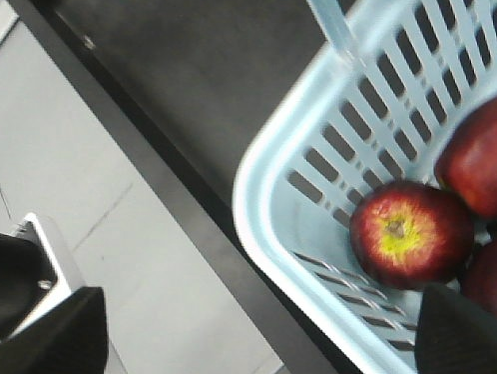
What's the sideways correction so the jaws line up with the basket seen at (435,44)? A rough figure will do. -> Right by 11 cm
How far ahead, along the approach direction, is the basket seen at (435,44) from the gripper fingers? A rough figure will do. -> 21 cm
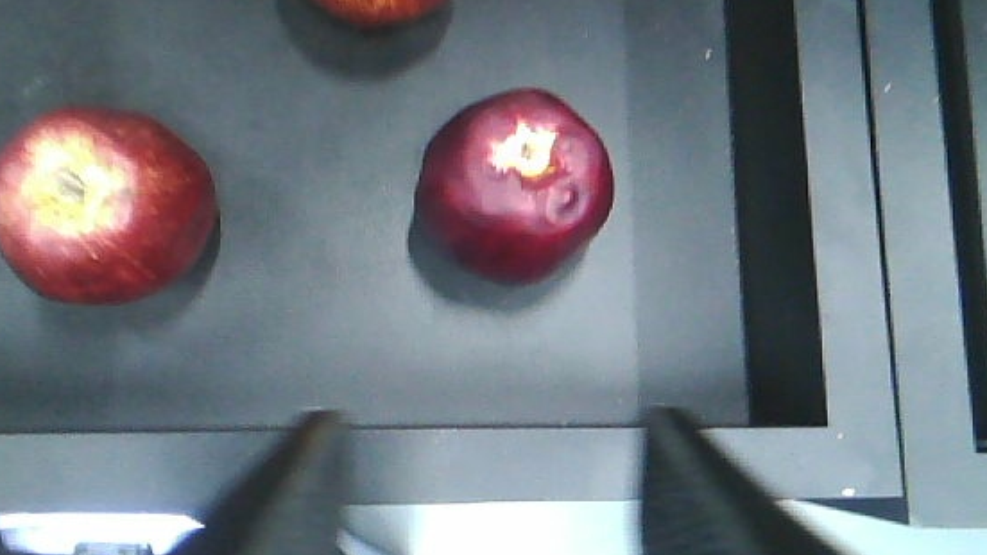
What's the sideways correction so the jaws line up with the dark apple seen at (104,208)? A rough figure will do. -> Left by 13 cm
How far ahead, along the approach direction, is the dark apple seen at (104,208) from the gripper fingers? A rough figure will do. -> 18 cm
